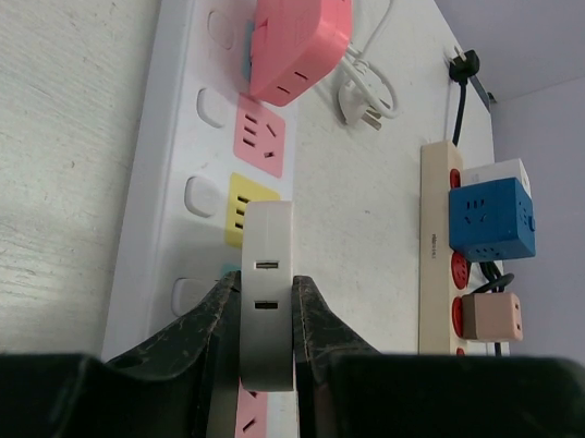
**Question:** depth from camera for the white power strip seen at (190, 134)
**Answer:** Approximately 18 centimeters.

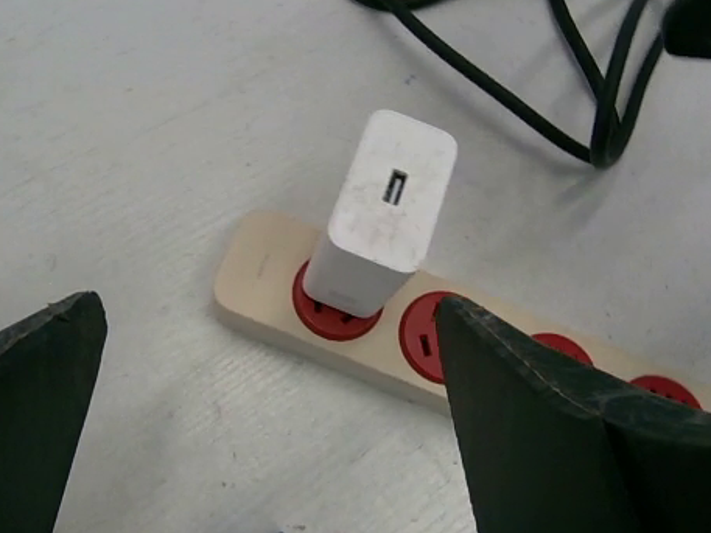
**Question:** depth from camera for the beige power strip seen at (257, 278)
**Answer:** Approximately 24 centimeters.

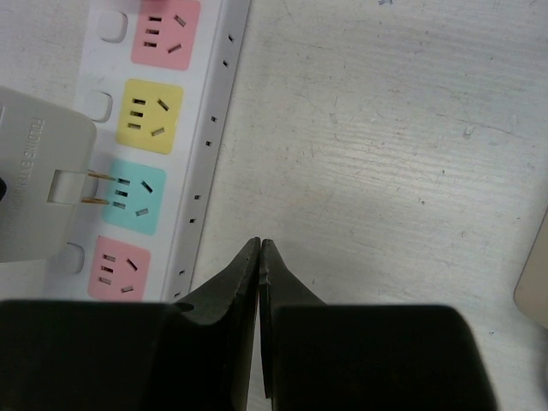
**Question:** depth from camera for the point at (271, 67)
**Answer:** Approximately 18 centimeters.

